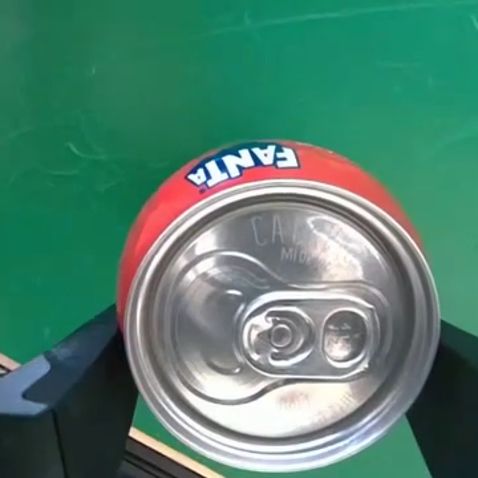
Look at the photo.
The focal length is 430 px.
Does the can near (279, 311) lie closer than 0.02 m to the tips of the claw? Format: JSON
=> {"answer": false}
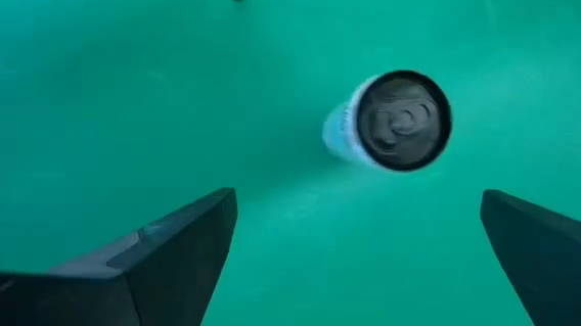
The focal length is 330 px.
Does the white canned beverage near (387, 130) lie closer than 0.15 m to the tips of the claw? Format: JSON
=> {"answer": true}
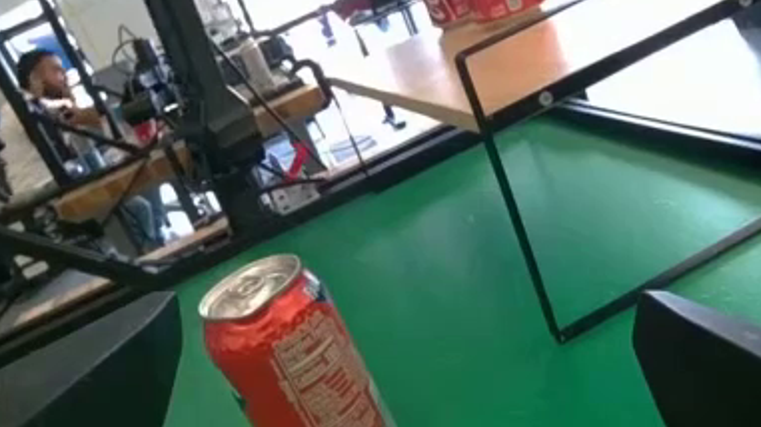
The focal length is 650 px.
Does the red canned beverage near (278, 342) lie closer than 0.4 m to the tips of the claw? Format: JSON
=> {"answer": true}
